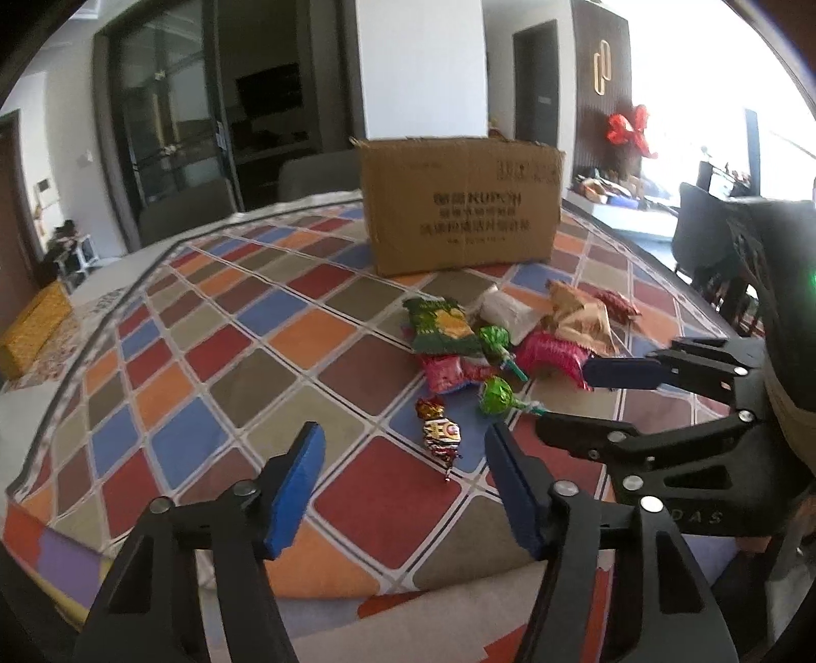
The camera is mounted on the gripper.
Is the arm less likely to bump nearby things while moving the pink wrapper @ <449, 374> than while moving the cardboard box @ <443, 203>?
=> Yes.
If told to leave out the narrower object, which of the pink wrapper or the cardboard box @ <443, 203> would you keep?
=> The cardboard box.
